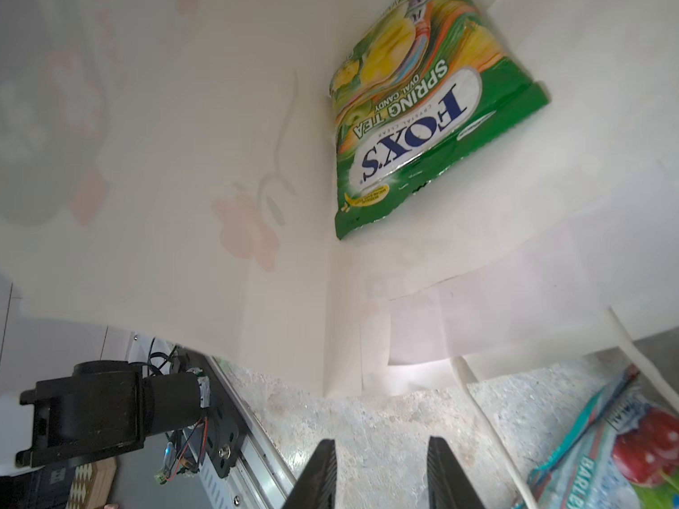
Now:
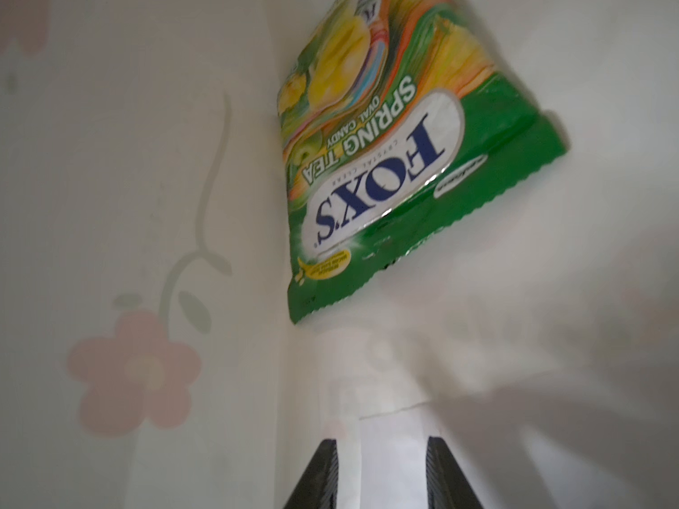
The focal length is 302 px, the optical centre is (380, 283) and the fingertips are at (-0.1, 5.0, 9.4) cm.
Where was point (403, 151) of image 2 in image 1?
[435, 111]
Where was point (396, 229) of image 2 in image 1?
[426, 165]
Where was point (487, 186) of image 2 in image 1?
[494, 129]
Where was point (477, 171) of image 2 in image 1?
[488, 120]
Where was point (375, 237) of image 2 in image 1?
[409, 173]
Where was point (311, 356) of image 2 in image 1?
[352, 262]
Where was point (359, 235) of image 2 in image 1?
[397, 173]
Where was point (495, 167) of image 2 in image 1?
[500, 117]
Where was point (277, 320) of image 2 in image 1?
[327, 239]
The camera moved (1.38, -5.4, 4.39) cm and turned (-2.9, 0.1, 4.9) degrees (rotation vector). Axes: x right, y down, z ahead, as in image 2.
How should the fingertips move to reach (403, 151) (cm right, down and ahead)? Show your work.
Match in image 1: (435, 111)
Lens distortion: small, but non-square pixels can throw off triangulation
Estimated depth ≈ 12.9 cm
Right of the camera ≈ 1.0 cm
Down from the camera ≈ -5.3 cm
From the fingertips = (right, down, depth) - fingertips = (1.0, -5.3, 12.9) - (-0.1, 5.0, 9.4) = (1.1, -10.3, 3.5) cm
Between the fingers? no
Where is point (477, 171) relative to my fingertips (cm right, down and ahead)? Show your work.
Match in image 1: (488, 120)
Lens distortion: small, but non-square pixels can throw off triangulation
Estimated depth ≈ 11.0 cm
Right of the camera ≈ 3.6 cm
Down from the camera ≈ -3.8 cm
From the fingertips = (right, down, depth) - fingertips = (3.6, -3.8, 11.0) - (-0.1, 5.0, 9.4) = (3.7, -8.8, 1.6) cm
Between the fingers? no
